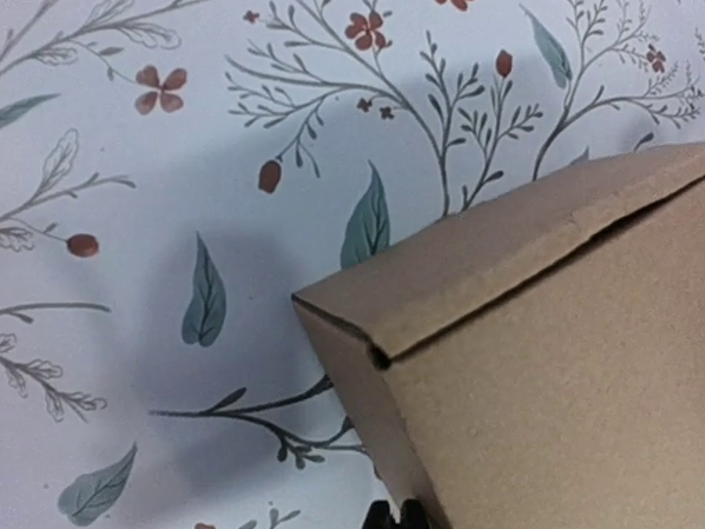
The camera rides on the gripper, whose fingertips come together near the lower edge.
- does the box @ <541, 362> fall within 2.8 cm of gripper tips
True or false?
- False.
